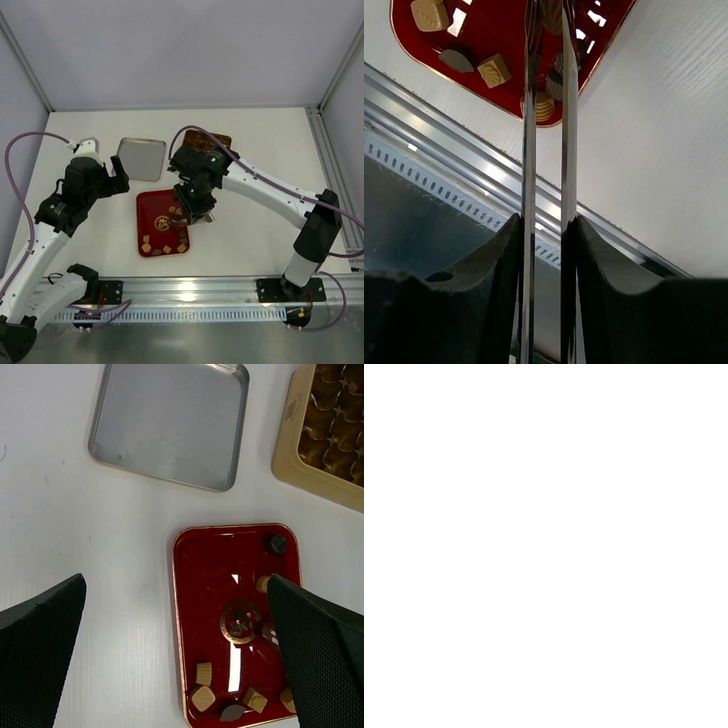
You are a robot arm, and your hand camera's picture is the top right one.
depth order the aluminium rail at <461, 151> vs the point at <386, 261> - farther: The point at <386, 261>
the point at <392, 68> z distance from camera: 30.1 cm
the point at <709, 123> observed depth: 25.3 cm
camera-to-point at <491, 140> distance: 32.6 cm
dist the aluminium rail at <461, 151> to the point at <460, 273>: 28.9 cm
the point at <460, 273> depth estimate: 7.5 cm
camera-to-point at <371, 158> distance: 39.3 cm
